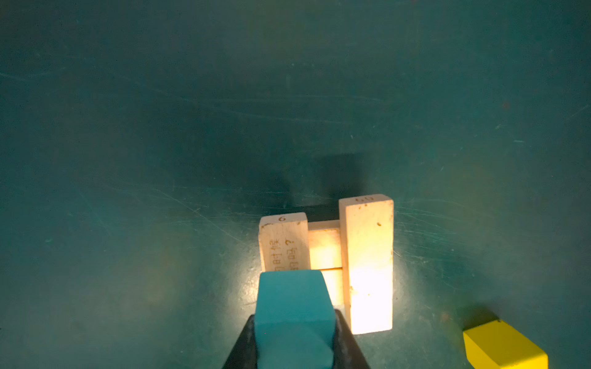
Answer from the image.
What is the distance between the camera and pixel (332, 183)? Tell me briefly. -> Roughly 13.0 centimeters from the viewpoint.
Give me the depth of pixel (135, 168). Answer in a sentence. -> The depth is 12.3 centimeters.
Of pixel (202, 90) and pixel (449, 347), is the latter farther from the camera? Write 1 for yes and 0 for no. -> 1
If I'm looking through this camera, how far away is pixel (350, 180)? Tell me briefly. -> Maybe 12.9 centimeters.
